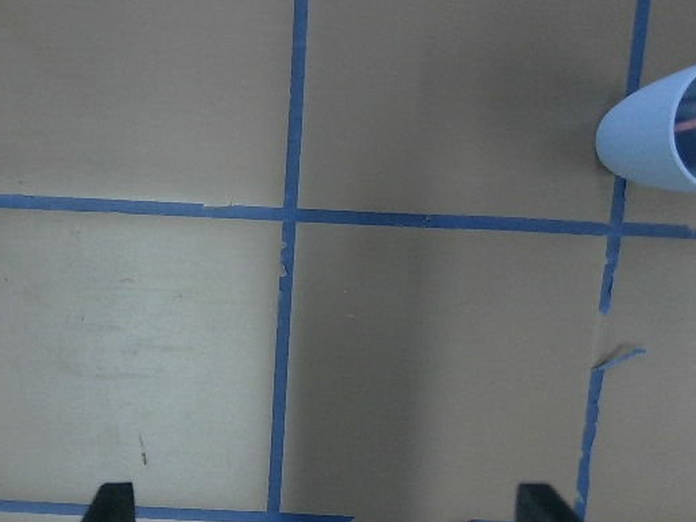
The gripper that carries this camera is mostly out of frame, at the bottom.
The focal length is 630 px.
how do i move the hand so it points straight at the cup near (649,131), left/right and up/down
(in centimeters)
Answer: 21.0 cm to the right; 11.7 cm up
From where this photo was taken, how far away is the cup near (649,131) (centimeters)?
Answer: around 37.1 cm
